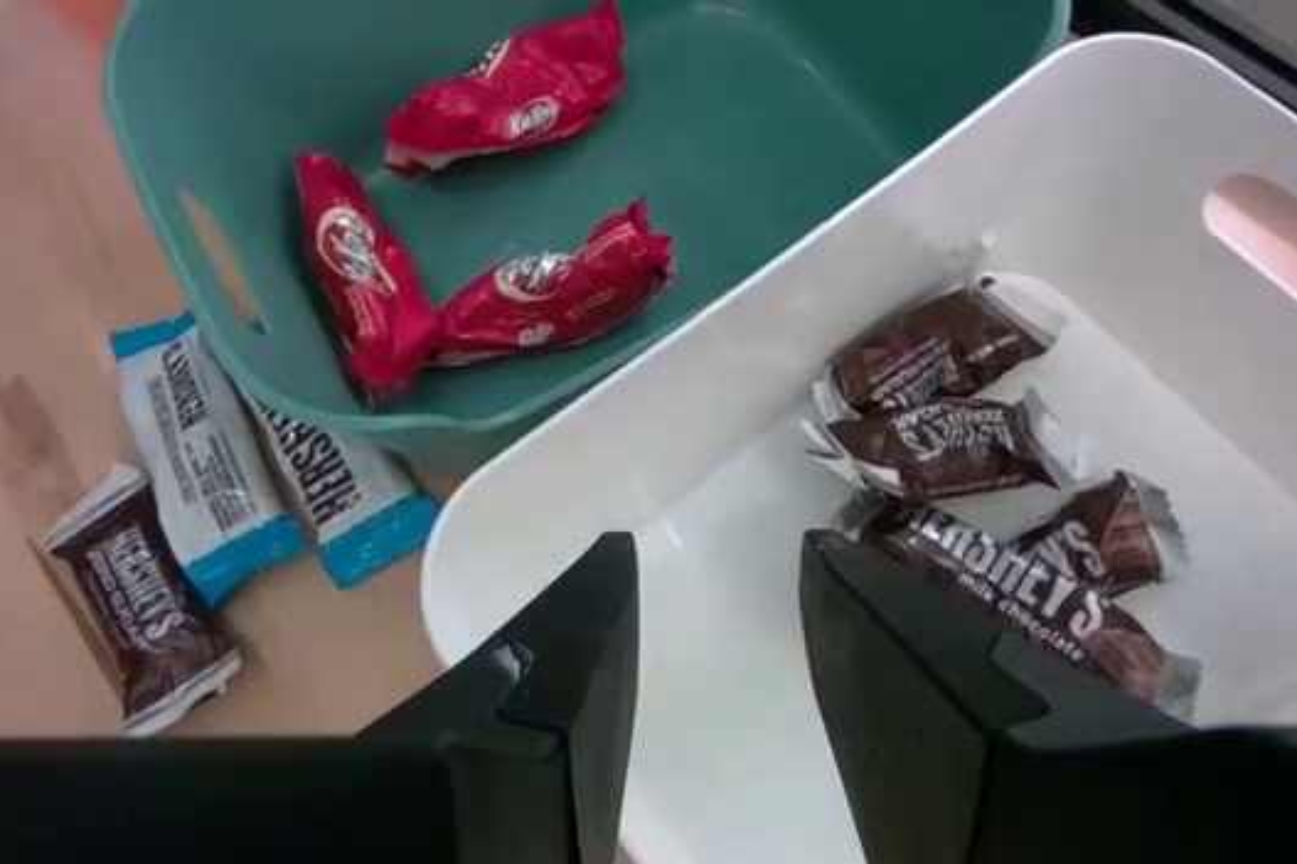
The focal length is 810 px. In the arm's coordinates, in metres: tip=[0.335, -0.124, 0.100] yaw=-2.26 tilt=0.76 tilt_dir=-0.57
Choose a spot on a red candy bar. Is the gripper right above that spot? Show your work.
Red candy bar: pixel (545, 82)
Going straight down, the gripper lands at: (748, 669)
Offset right in the picture ≈ -0.057 m
Offset up in the picture ≈ 0.172 m
Picture right, in the arm's axes = (cos(yaw), sin(yaw)) = (cos(-2.26), sin(-2.26)) = (-0.636, -0.772)
Picture up, in the arm's axes = (-sin(yaw), cos(yaw)) = (0.772, -0.636)
Move = offset right × picture right + offset up × picture up = -0.057 × (-0.636, -0.772) + 0.172 × (0.772, -0.636) = (0.169, -0.065) m
New position = tip + move = (0.335, -0.124) + (0.169, -0.065) = (0.504, -0.189) m
Distance to move = √(0.169² + (-0.065)²) = 0.181 m
Lined up (within 0.02 m)? 0.181 ≥ 0.02, so no
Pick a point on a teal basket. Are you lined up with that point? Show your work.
Teal basket: pixel (791, 94)
Going straight down, the gripper lands at: (748, 669)
Offset right in the picture ≈ 0.020 m
Offset up in the picture ≈ 0.182 m
Picture right, in the arm's axes = (cos(yaw), sin(yaw)) = (cos(-2.26), sin(-2.26)) = (-0.636, -0.772)
Picture up, in the arm's axes = (-sin(yaw), cos(yaw)) = (0.772, -0.636)
Move = offset right × picture right + offset up × picture up = 0.020 × (-0.636, -0.772) + 0.182 × (0.772, -0.636) = (0.128, -0.131) m
New position = tip + move = (0.335, -0.124) + (0.128, -0.131) = (0.463, -0.255) m
Distance to move = √(0.128² + (-0.131)²) = 0.183 m
Lined up (within 0.02 m)? 0.183 ≥ 0.02, so no
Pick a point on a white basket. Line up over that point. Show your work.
White basket: pixel (1221, 392)
Going straight down, the gripper lands at: (748, 669)
Offset right in the picture ≈ 0.125 m
Offset up in the picture ≈ 0.067 m
Picture right, in the arm's axes = (cos(yaw), sin(yaw)) = (cos(-2.26), sin(-2.26)) = (-0.636, -0.772)
Picture up, in the arm's axes = (-sin(yaw), cos(yaw)) = (0.772, -0.636)
Move = offset right × picture right + offset up × picture up = 0.125 × (-0.636, -0.772) + 0.067 × (0.772, -0.636) = (-0.028, -0.139) m
New position = tip + move = (0.335, -0.124) + (-0.028, -0.139) = (0.307, -0.263) m
Distance to move = √((-0.028)² + (-0.139)²) = 0.142 m
Lined up before the move (within 0.02 m)? 0.142 ≥ 0.02, so no
